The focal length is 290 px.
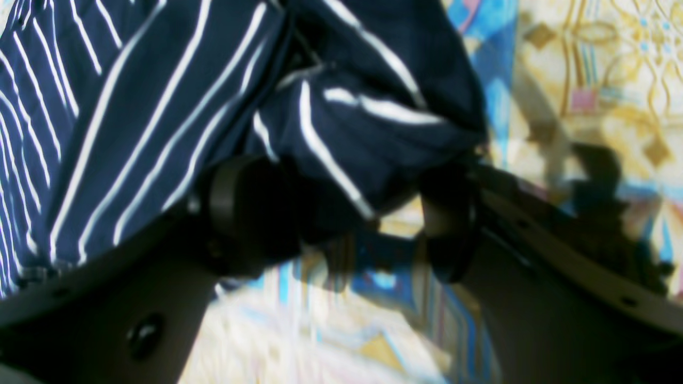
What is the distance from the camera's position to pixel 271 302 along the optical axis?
0.453ft

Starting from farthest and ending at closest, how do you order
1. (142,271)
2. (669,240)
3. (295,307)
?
(295,307) → (669,240) → (142,271)

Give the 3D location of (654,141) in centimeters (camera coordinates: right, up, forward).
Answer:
(9.5, 1.6, 8.7)

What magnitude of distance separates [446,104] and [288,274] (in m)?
0.097

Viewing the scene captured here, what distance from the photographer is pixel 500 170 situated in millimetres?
102

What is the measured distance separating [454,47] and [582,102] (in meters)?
0.045

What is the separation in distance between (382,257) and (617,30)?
108 mm

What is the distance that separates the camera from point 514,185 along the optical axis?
0.101 meters

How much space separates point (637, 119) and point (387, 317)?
108 millimetres

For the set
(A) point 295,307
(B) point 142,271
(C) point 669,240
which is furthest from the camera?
(A) point 295,307

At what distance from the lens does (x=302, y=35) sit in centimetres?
11.0

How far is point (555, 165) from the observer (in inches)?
3.82

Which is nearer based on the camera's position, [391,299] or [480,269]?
[480,269]

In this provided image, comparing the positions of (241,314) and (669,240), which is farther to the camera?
(241,314)

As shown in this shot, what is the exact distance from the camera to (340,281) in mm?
126

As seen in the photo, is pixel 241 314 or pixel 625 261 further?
pixel 241 314

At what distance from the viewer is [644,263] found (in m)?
0.089

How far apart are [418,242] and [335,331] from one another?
2.11 inches

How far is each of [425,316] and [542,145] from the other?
7.5 cm

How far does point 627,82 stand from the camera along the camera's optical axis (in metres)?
0.089

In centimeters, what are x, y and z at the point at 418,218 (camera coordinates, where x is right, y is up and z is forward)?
(2.9, -1.0, 11.3)

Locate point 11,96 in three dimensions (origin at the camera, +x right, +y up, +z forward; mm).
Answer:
(-219, 63, 189)

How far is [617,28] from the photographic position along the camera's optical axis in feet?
0.294
